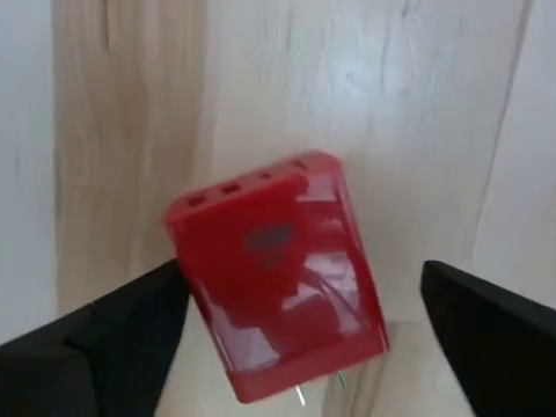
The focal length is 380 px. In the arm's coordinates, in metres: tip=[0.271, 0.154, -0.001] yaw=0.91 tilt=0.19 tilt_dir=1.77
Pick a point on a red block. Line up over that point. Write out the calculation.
Red block: pixel (278, 278)
Spot straight below the gripper: (309, 274)
Error right in the picture ≈ -0.011 m
Error up in the picture ≈ 0.005 m
Picture right, in the arm's axes = (cos(yaw), sin(yaw)) = (cos(0.91), sin(0.91)) = (0.614, 0.790)
Picture up, in the arm's axes = (-sin(yaw), cos(yaw)) = (-0.790, 0.614)
Move = error right × picture right + error up × picture up = -0.011 × (0.614, 0.790) + 0.005 × (-0.790, 0.614) = (-0.011, -0.006) m
Target = tip + move = (0.271, 0.154) + (-0.011, -0.006) = (0.260, 0.148) m
Distance to move = √((-0.011)² + (-0.006)²) = 0.013 m
Lined up already (within 0.02 m)? 0.013 < 0.02, so yes
